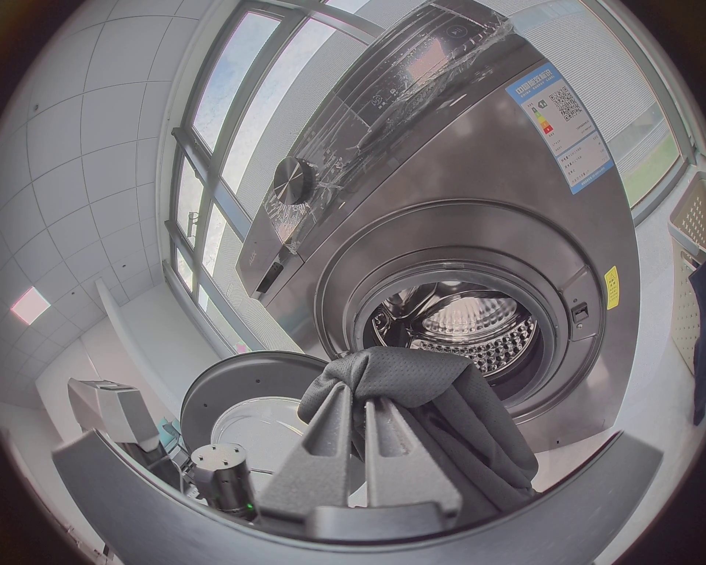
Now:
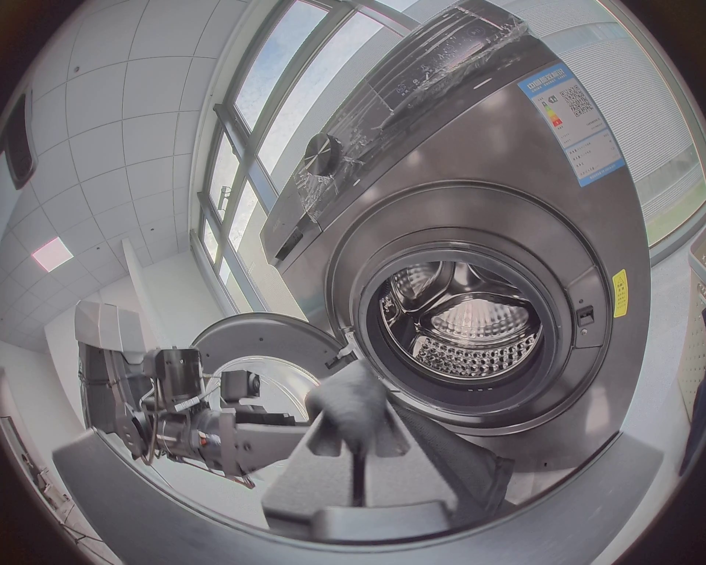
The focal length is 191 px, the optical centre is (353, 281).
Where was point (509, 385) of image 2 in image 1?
[511, 380]
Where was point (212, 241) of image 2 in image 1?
[186, 270]
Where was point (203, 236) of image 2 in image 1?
[176, 265]
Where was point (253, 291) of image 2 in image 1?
[235, 315]
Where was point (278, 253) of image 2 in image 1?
[259, 286]
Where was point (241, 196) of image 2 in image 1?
[209, 220]
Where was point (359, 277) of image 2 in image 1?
[350, 303]
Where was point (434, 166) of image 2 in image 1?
[421, 185]
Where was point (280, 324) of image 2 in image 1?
[275, 362]
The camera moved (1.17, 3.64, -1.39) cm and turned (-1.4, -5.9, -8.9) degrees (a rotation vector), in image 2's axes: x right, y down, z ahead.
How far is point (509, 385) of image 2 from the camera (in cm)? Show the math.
Match in image 1: (511, 380)
Lens distortion: too large to triangulate
Depth by eye: about 25.2 cm
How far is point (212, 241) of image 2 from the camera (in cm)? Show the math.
Match in image 1: (186, 270)
Lens distortion: too large to triangulate
Depth by eye: about 287.2 cm
